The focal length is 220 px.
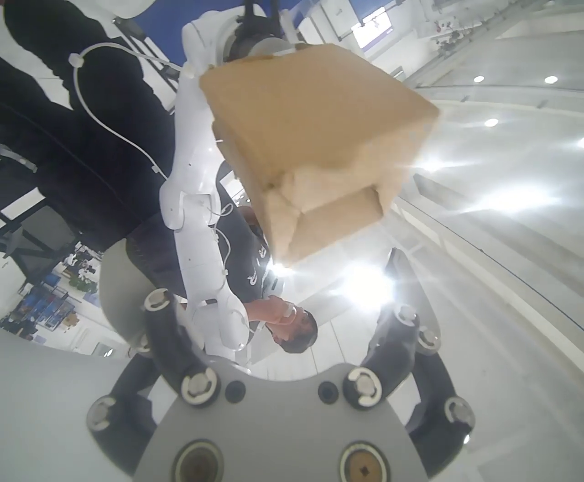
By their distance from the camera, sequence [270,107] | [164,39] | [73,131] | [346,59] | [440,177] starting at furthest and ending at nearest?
[440,177]
[73,131]
[164,39]
[346,59]
[270,107]

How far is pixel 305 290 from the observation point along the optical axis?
6.17m

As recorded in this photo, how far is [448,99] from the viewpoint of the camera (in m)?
4.76

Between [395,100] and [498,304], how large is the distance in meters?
5.89

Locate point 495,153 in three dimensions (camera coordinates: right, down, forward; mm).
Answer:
(4199, -1742, 4039)

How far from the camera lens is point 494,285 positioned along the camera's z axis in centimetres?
397.9

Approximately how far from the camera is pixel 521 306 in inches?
140.16

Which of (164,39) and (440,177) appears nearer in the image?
(164,39)

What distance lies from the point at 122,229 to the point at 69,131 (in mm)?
274

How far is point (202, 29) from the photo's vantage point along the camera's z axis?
0.23 meters

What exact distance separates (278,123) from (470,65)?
295.25 inches

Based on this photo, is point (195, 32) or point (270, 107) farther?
point (195, 32)

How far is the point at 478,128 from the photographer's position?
14.201 ft

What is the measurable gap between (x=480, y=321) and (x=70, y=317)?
10.39 meters

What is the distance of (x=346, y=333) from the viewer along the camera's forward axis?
212.12 inches

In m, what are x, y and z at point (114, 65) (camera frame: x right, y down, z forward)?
(-0.446, -0.464, 0.531)

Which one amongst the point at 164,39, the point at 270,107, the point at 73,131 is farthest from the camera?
the point at 73,131

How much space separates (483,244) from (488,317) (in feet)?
4.72

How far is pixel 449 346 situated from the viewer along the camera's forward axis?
4.25m

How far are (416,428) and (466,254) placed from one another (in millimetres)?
5672

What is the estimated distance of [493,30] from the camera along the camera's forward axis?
3895 millimetres

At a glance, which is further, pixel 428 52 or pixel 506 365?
pixel 428 52

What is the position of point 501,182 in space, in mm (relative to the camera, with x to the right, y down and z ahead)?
(4216, -1127, 3960)
